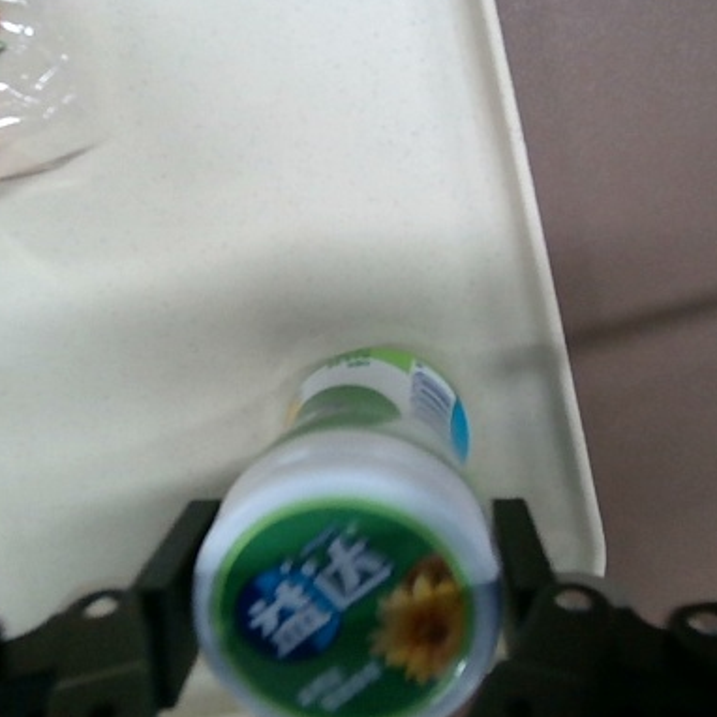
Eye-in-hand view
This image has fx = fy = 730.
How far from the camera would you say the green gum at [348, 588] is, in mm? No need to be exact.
122
